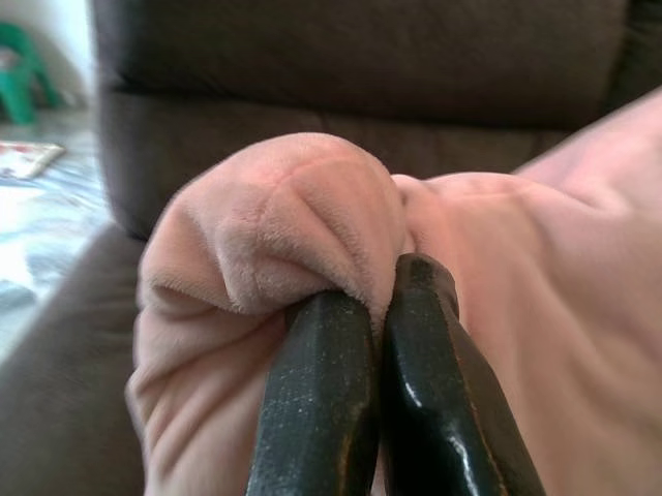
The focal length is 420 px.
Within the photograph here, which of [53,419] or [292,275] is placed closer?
[292,275]

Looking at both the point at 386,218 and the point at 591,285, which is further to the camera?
the point at 591,285

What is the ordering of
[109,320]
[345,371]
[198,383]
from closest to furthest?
1. [345,371]
2. [198,383]
3. [109,320]

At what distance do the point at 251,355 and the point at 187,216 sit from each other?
3.6 centimetres

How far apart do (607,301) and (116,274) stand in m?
0.483

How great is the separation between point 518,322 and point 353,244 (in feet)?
0.196

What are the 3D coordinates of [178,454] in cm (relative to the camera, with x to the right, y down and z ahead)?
(-3.8, 5.2, 10.3)

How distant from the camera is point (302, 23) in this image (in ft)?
1.477

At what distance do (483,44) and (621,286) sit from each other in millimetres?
469

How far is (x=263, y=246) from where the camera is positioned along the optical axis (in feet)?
0.240

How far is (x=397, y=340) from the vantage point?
0.211 ft

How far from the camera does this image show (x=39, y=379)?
1.134ft

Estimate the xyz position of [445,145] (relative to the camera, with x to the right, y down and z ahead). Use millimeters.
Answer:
(148, -131, 548)

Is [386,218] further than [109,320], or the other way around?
[109,320]

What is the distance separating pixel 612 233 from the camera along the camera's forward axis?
11.0 centimetres

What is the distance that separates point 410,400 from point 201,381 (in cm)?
6.5

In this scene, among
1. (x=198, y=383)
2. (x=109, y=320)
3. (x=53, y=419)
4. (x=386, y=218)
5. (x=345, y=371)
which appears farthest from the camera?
(x=109, y=320)

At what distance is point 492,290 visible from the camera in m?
0.110

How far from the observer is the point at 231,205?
0.078m

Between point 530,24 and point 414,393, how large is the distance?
1.840ft

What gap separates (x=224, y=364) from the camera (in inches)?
4.03

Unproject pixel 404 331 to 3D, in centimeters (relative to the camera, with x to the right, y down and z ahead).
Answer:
(1.1, 1.3, 6.5)

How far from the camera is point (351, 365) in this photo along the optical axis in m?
0.060
